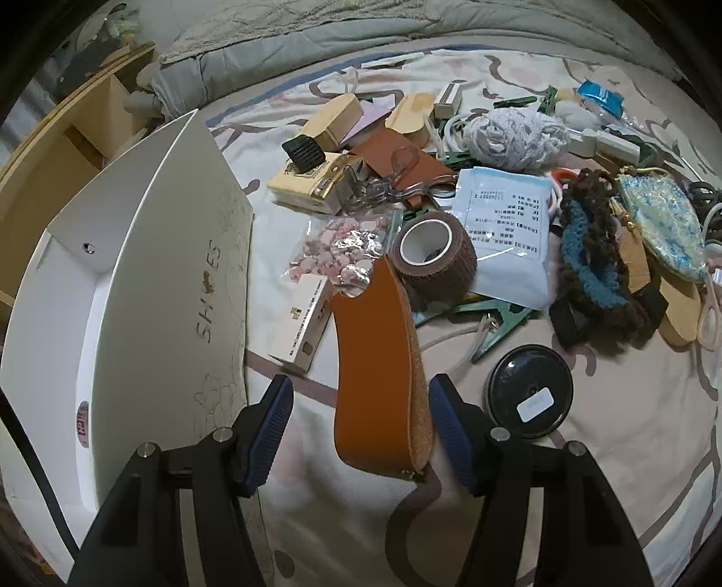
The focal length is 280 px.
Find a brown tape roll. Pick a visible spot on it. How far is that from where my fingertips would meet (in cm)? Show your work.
Where the fingertips would meet: pixel (358, 382), depth: about 13.1 cm
Brown tape roll: pixel (432, 253), depth: about 13.1 cm
Forward = object depth - fingertip depth = 13.1 - 13.1 = 0.0 cm
Right of the fingertips: about 3.6 cm
Down from the fingertips: about -6.2 cm
Total distance = sqrt(forward^2 + right^2 + down^2) = sqrt(0.0^2 + 3.6^2 + (-6.2)^2) = 7.2 cm
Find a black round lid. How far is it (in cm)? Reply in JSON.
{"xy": [530, 390], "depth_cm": 11.1}
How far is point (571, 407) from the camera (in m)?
0.110
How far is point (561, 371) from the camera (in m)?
0.109
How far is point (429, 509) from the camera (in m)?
0.111
